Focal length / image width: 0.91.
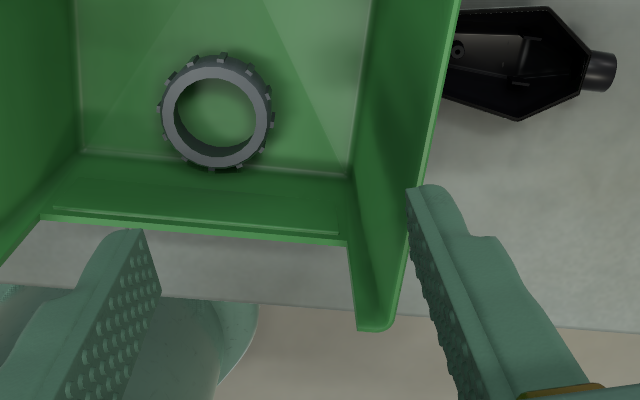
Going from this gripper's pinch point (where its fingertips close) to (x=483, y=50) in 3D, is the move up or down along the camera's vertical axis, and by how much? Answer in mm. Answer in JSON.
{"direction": "up", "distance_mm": 83}

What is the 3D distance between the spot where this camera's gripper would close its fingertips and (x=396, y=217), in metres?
0.055

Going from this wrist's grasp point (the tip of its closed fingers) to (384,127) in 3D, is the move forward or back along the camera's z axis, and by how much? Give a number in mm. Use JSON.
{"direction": "forward", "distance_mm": 74}

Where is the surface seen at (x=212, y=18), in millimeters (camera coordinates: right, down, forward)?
(-49, -84, 268)

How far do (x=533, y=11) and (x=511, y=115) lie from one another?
1.82 inches

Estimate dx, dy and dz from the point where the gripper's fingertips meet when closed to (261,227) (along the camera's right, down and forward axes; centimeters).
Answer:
(-1.4, 0.1, 9.5)

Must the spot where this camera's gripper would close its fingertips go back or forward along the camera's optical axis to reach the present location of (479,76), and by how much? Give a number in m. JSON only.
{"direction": "forward", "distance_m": 0.131}

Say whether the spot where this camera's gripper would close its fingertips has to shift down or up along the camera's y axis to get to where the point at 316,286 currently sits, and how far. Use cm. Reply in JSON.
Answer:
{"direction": "down", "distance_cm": 3.9}

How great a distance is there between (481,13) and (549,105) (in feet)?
0.173

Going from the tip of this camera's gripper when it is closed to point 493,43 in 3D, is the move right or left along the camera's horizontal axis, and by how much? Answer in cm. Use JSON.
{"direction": "right", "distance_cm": 9.4}

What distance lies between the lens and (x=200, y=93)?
11.14 inches

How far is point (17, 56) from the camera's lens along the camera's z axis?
0.220 metres

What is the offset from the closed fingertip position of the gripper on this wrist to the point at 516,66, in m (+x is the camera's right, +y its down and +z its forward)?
(0.106, -0.076, 0.132)

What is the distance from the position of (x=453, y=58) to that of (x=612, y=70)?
70mm

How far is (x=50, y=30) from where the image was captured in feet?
0.808

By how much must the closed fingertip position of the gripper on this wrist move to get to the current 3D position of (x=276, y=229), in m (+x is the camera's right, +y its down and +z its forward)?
(-0.008, 0.002, 0.095)

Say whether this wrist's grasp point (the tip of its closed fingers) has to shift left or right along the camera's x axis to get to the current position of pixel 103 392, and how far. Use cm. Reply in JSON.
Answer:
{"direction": "left", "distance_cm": 3.1}

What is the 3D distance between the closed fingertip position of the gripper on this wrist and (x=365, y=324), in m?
0.061

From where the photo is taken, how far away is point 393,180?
7.96 inches

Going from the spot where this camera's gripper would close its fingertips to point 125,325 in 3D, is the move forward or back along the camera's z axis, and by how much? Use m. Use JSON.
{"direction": "back", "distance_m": 0.024}
